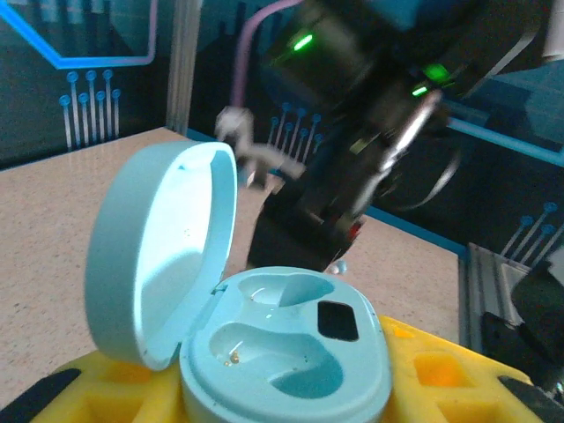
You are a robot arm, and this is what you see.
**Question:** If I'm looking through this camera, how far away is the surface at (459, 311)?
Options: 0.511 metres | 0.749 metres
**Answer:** 0.511 metres

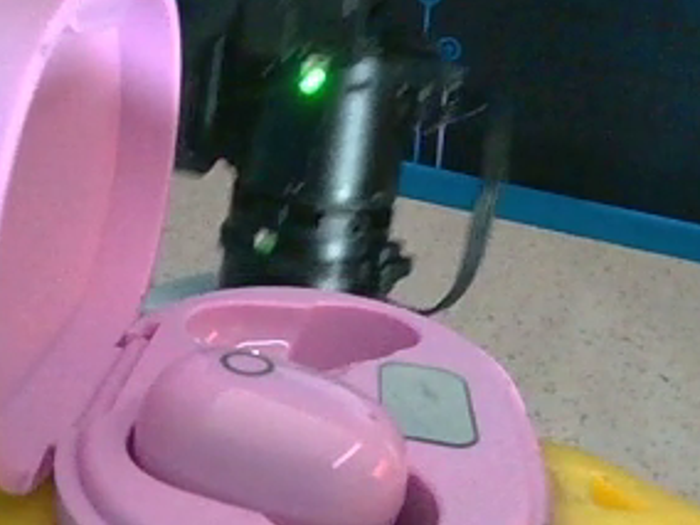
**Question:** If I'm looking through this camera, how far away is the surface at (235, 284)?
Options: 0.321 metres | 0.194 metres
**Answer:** 0.321 metres

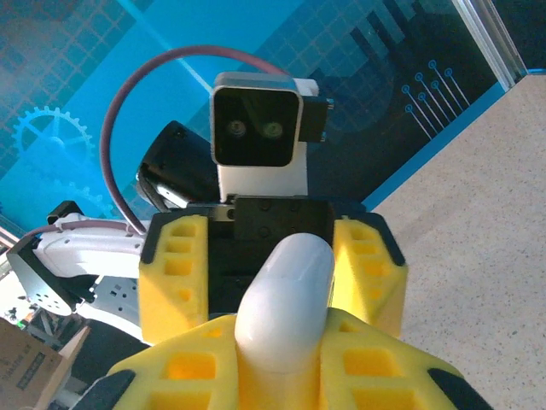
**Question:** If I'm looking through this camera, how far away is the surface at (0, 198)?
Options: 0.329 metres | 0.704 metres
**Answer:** 0.704 metres

